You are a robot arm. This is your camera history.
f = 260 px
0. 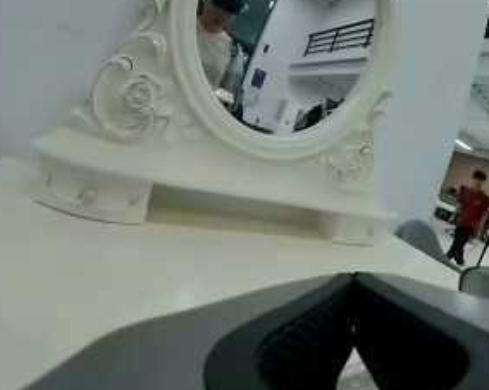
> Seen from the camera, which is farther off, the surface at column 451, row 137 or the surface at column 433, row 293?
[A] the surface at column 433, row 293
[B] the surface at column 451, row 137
B
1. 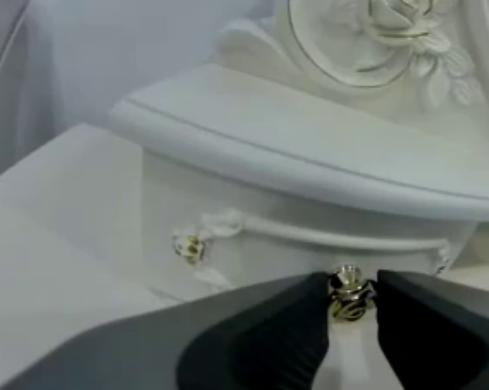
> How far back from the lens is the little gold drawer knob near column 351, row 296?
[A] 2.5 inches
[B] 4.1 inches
B
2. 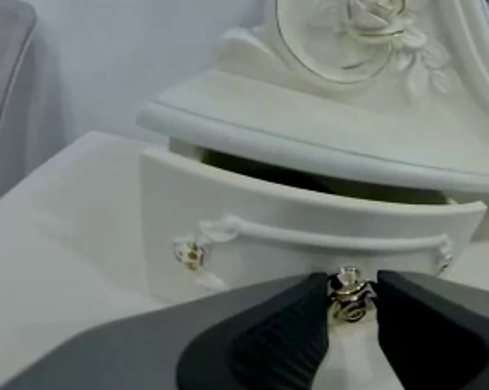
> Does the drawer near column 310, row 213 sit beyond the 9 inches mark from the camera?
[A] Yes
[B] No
B
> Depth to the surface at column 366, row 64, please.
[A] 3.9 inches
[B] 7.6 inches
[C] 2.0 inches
B
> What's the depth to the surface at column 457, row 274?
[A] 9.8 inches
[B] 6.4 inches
B
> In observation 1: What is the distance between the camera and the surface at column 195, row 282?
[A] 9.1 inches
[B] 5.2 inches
B
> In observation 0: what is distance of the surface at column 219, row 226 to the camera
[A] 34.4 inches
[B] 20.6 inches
B
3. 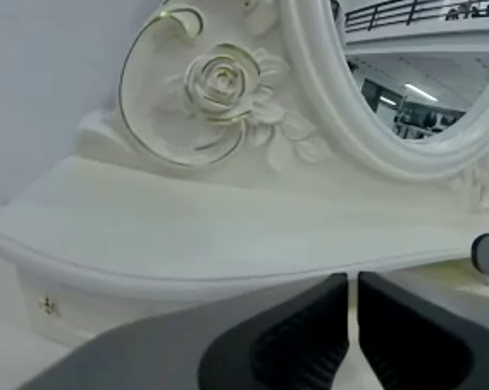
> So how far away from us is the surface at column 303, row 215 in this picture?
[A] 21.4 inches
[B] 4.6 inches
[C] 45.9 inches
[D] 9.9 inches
D
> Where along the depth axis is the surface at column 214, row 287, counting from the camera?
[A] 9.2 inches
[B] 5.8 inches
B
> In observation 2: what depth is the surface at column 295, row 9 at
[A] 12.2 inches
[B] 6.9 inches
B
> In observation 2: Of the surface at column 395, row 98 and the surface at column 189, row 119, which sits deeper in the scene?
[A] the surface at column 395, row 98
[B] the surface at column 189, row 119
A
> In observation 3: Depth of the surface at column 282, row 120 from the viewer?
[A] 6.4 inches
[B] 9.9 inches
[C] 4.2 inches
B
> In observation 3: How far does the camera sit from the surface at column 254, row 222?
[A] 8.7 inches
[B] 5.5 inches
A
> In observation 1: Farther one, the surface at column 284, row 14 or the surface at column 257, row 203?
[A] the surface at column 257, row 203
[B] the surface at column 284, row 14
B
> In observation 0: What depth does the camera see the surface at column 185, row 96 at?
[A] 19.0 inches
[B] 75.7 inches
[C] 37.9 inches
A
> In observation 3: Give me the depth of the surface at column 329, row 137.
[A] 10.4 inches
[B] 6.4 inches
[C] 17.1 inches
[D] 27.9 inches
A
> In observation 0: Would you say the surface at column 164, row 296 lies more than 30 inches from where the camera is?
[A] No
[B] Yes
A
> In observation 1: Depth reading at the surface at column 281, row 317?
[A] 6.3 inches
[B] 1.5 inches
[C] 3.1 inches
C
